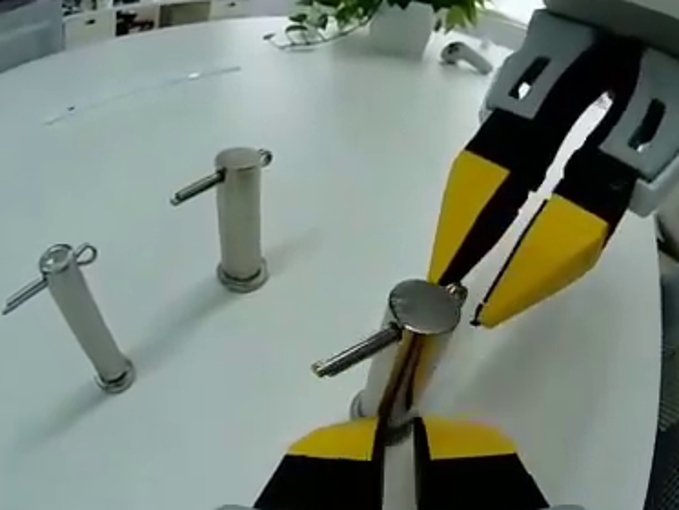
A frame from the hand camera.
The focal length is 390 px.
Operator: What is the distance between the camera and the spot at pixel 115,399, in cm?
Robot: 12.9 cm
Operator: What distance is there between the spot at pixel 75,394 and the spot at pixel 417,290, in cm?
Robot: 14.3 cm
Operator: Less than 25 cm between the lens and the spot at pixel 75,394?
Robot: Yes
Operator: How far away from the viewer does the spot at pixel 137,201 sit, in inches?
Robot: 9.1 in
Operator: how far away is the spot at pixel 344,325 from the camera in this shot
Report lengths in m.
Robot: 0.175 m
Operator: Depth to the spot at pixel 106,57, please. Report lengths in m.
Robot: 0.578 m
